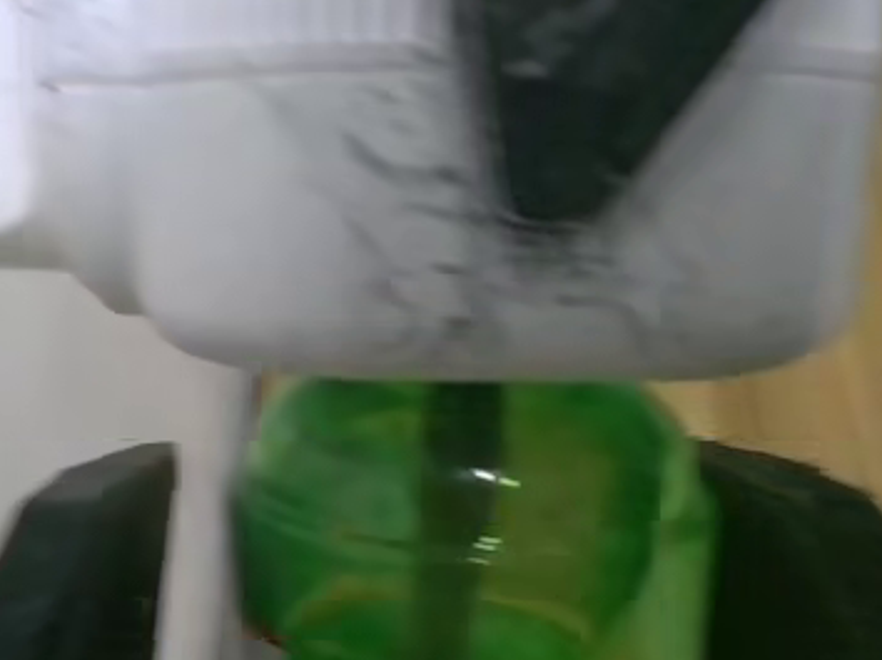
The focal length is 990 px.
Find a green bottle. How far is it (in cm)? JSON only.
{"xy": [477, 561], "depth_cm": 7.5}
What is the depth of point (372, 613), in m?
0.078
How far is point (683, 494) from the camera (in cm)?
8.0
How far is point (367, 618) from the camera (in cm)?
7.8
